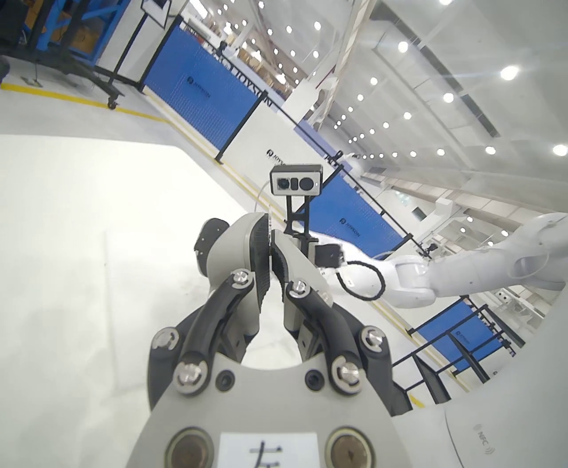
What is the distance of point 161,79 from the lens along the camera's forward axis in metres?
2.940

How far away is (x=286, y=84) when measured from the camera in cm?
608.9

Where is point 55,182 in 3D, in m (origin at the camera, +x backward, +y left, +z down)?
(-0.269, 0.302, -0.071)

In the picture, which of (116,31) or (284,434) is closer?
(284,434)

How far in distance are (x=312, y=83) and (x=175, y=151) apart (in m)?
6.248

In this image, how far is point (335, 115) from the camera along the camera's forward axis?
6387mm

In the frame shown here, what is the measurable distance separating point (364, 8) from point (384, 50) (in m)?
1.037

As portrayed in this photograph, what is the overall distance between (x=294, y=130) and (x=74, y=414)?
3346 millimetres

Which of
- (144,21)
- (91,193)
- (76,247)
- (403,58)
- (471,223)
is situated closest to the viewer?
(76,247)

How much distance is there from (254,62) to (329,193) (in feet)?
17.127

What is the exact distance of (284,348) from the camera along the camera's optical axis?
1.245 feet

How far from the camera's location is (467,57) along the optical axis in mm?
3114

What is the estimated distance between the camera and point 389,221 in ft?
12.443

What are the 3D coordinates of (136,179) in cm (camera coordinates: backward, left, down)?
(-40.0, 27.1, -10.8)

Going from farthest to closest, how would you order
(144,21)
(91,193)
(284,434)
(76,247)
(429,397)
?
(429,397) → (144,21) → (91,193) → (76,247) → (284,434)

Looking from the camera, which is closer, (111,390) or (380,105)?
(111,390)

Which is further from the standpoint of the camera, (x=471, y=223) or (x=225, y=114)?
(x=471, y=223)

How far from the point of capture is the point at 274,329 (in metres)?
0.393

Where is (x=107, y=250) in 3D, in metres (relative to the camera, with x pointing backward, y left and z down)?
(-0.262, 0.216, 0.020)

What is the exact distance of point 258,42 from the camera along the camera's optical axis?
5.693 m

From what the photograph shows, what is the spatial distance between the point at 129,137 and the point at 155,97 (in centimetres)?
178.9

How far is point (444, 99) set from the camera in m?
4.095

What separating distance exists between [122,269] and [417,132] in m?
6.952
